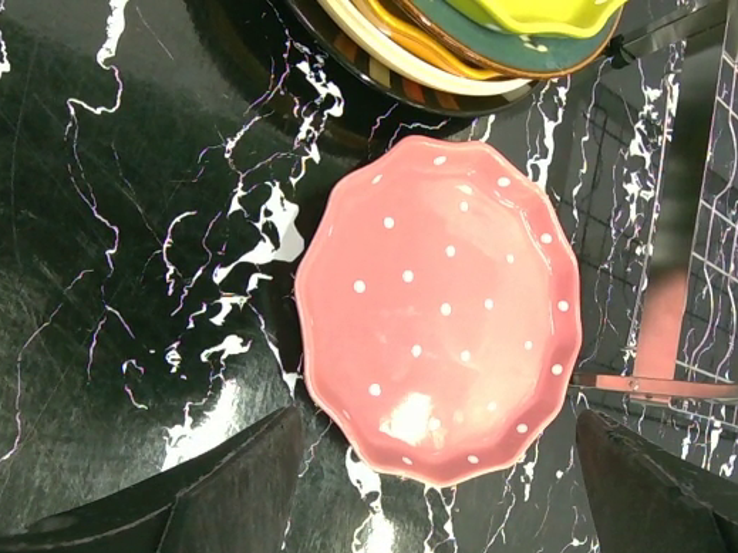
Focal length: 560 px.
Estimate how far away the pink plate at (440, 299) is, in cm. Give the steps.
Physical size ≈ 19.1 cm
Edges: (429, 140), (447, 485)
Size in pixels = sqrt((447 - 429)^2 + (485 - 140)^2) = 345 px
Depth = focal length * physical size / size in pixels = 560 * 19.1 / 345 = 31.0 cm
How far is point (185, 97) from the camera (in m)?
0.25
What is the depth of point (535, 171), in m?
0.38
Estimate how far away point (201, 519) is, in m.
0.09
